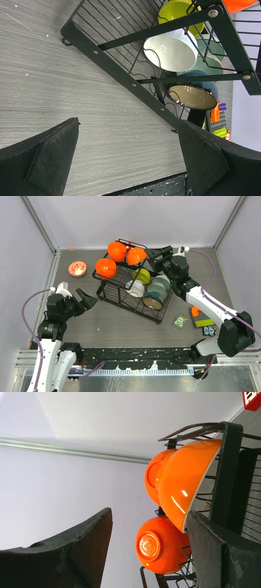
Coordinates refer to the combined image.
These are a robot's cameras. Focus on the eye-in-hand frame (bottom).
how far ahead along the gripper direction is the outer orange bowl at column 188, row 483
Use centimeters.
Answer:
3.1 cm
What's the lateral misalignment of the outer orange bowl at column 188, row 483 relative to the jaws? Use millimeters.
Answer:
right: 37 mm
